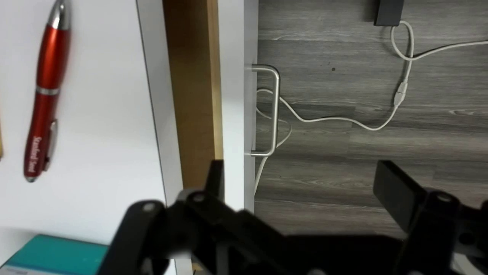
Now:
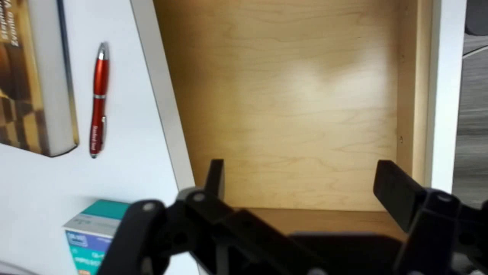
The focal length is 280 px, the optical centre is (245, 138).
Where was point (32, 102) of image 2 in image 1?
out of view
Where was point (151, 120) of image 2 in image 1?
[142, 136]
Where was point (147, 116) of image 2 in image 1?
[134, 130]
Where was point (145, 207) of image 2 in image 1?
on the gripper
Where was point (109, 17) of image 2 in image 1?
out of view
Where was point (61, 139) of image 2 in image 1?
out of view
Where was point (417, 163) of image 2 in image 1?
hidden
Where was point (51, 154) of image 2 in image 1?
out of view
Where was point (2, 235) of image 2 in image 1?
out of view
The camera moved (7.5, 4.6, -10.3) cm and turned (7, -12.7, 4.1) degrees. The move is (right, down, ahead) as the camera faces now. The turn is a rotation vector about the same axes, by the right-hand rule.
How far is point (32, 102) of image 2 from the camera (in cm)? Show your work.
Same point in image 1: out of view, so can't triangulate
Depth: about 28.9 cm
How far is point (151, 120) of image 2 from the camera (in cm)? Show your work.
Same point in image 1: (142, 136)
Lens distortion: small
Corrected for the turn = (142, 136) rotated by (-7, 12.7, -4.1) degrees = (209, 175)
Parallax in x = 209 - 151 = 58 px
Pixels from centre = 209 - 245 = -36 px
Depth = (focal length * move right - pixels from centre * move ahead) / parallax = (280 * 7.5 - (-36) * (-10.3)) / 58 = (2100 - 370.8) / 58 = 1729.2 / 58 = 29.8 cm
